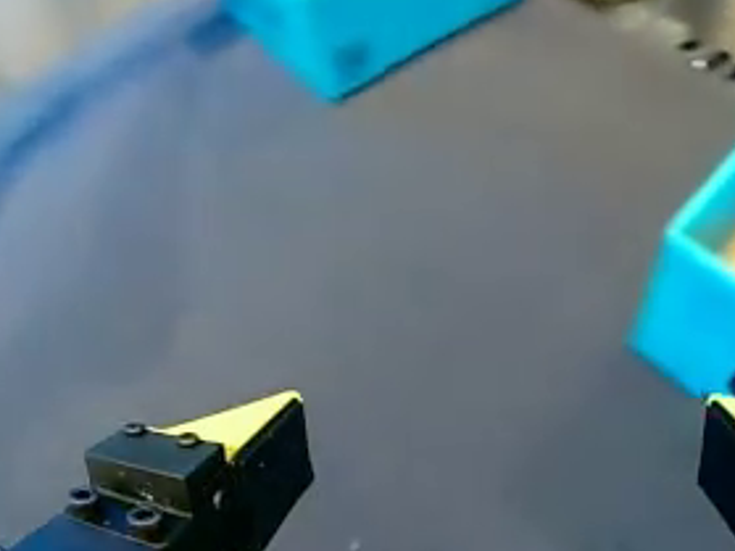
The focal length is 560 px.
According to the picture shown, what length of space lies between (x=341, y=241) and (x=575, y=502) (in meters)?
0.29

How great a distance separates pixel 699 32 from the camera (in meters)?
1.44

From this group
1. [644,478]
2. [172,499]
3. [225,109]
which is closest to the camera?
[172,499]

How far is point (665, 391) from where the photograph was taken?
0.35 metres

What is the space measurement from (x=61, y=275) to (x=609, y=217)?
22.53 inches

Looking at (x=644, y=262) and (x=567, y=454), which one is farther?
(x=644, y=262)

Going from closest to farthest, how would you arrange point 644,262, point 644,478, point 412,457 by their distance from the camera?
point 644,478 → point 412,457 → point 644,262

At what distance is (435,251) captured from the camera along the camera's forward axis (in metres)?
0.47

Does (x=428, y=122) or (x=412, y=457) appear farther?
(x=428, y=122)

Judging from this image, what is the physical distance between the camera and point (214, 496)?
88 mm

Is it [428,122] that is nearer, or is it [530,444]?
[530,444]

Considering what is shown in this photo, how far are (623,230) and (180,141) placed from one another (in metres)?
0.50

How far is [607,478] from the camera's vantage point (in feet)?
1.09

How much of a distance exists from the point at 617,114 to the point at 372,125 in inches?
10.07

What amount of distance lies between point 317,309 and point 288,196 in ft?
0.44

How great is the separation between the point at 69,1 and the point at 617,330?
6.978 feet

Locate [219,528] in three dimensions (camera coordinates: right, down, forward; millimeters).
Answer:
(-28, 44, 88)

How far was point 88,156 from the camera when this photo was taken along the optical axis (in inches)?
26.39

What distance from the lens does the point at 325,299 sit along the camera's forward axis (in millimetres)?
467

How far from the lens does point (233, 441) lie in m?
0.10

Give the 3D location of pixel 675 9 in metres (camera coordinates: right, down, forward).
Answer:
(0.974, -0.864, 1.447)

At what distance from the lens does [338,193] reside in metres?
0.53

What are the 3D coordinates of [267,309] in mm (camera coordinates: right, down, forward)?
(-87, 30, 474)
